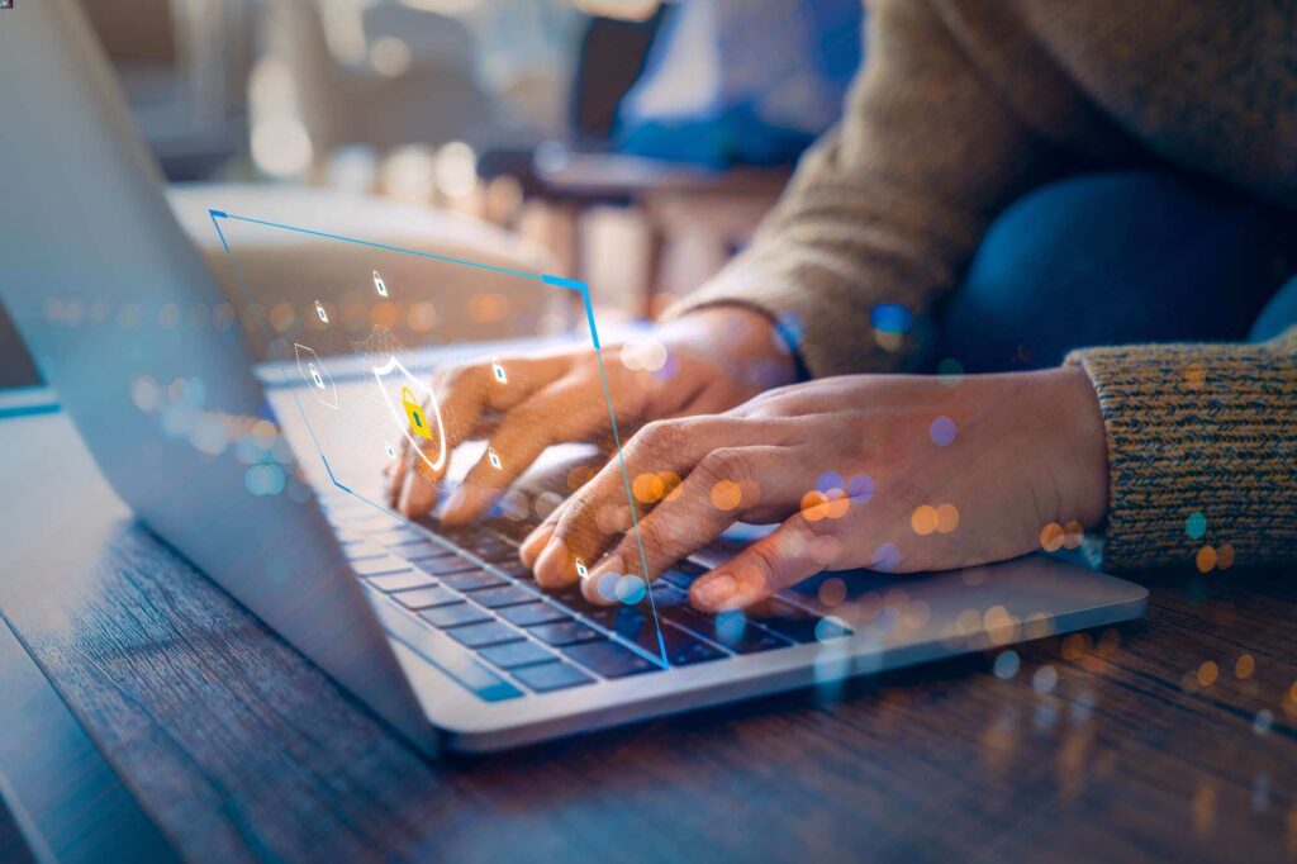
**Question:** Tell me how far into the scene the laptop keyboard sits, measured from the camera. In inches, please.
**Answer:** Approx. 16.0in

